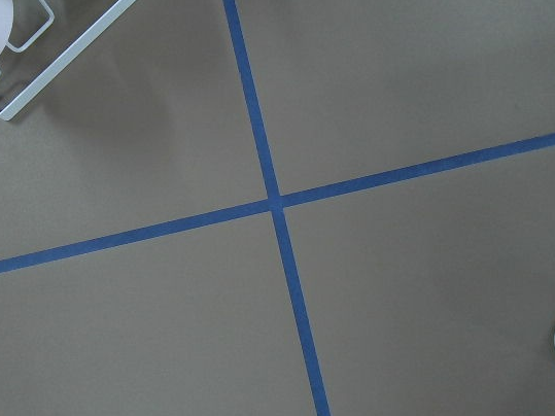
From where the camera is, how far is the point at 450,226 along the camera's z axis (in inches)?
14.90

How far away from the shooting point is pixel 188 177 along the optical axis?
0.391 meters

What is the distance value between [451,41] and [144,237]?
0.973ft

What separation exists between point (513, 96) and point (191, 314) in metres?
0.311

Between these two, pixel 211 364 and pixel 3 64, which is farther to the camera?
pixel 3 64

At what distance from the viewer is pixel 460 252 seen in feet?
1.234

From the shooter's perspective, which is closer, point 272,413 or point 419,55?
point 272,413

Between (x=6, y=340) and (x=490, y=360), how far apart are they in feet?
1.252

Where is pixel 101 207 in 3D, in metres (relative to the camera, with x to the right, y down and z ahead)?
(-0.145, 0.000, 0.391)

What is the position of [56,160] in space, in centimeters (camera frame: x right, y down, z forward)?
(-18.5, -4.0, 39.7)

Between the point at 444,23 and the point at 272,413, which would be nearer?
the point at 272,413

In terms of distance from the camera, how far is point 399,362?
36.8 cm

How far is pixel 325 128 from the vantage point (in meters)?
0.391

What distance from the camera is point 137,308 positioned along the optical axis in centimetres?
38.0

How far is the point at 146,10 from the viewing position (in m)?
0.408

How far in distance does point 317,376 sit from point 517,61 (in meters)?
0.298

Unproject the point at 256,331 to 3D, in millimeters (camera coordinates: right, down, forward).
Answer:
(-16, 97, 375)

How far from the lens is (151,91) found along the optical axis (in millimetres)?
400

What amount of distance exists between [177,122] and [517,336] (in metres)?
0.317

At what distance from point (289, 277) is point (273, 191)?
0.070 m

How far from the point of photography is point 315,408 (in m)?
0.367
